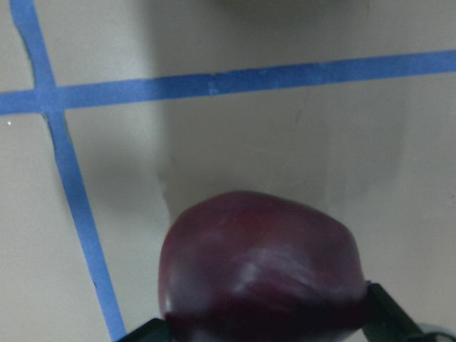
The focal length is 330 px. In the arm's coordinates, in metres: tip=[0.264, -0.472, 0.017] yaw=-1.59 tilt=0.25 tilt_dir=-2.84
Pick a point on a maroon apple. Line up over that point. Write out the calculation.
Maroon apple: pixel (258, 267)
Going straight down, the gripper lands at: (248, 259)
Offset right in the image ~ -0.003 m
Offset up in the image ~ 0.030 m, ignoring height (the point only appears below the landing spot because of the viewpoint)
Image right, in the arm's axes = (cos(yaw), sin(yaw)) = (cos(-1.59), sin(-1.59)) = (-0.019, -1.000)
Image up, in the arm's axes = (-sin(yaw), cos(yaw)) = (1.000, -0.019)
Move = offset right * image right + offset up * image up = -0.003 * (-0.019, -1.000) + 0.030 * (1.000, -0.019) = (0.030, 0.002) m
Goal = tip + move = (0.264, -0.472) + (0.030, 0.002) = (0.294, -0.470) m
Length of the move = sqrt(0.030**2 + 0.002**2) = 0.030 m
Lined up before moving (within 0.02 m)? 0.030 >= 0.02, so no
